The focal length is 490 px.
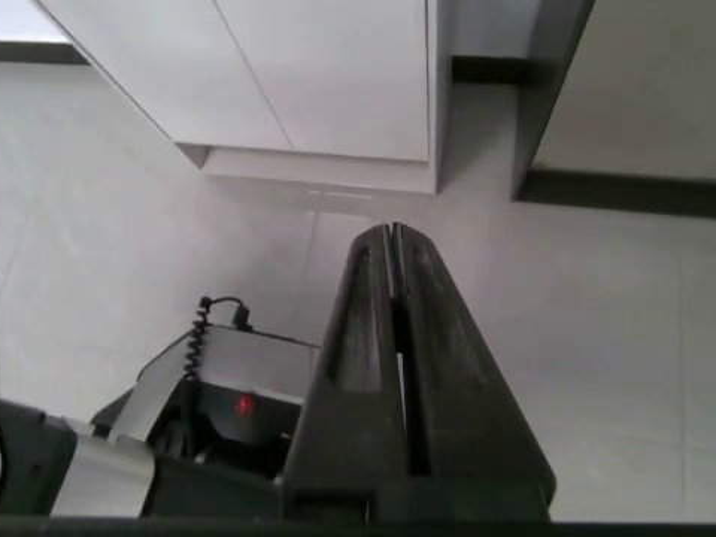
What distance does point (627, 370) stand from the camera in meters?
0.942

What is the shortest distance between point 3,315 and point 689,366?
150.6 centimetres

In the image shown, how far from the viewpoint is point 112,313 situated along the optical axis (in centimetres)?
111.2

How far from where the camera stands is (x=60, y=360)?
3.660ft

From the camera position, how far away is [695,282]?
949 millimetres

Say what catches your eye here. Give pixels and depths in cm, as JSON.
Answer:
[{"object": "pale tiled floor", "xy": [658, 343], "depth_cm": 95.2}]

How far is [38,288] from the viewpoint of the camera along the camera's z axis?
3.755ft

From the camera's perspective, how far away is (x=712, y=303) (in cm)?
94.3

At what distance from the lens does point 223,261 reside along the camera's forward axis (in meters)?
1.098

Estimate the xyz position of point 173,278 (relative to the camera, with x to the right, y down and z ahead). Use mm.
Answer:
(-421, 21, 1106)

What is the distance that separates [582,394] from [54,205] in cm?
125.3

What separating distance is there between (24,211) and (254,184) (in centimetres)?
58.4

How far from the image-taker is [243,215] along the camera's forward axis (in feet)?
3.613

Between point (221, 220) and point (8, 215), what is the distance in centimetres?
54.8

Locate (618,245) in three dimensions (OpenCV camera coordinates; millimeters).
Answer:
(512, -46, 957)
